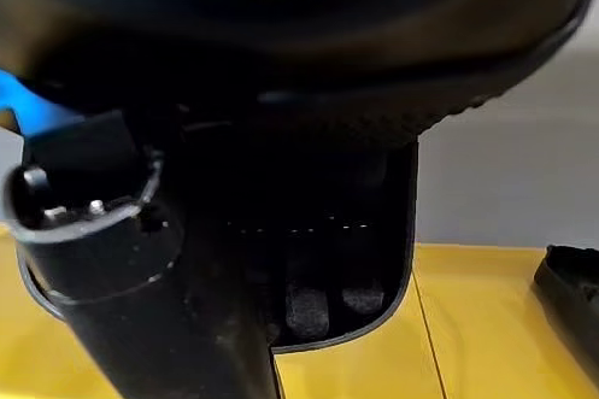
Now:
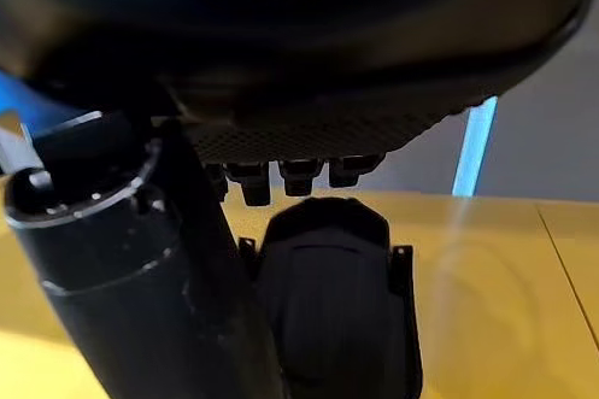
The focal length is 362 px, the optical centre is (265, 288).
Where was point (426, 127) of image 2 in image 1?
on the gripper
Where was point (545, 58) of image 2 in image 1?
on the gripper
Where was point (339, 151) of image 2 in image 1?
on the gripper
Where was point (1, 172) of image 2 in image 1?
out of view
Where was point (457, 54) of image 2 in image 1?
on the gripper
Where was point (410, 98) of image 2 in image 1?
on the gripper
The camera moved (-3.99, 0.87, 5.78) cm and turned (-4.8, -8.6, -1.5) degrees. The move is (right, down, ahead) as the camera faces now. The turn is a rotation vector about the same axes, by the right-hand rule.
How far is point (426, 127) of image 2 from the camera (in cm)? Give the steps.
In image 1: it moves with the camera, so can't triangulate
Depth ≈ 6.4 cm
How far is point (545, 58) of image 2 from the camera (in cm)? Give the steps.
In image 1: it moves with the camera, so can't triangulate
Depth ≈ 4.9 cm
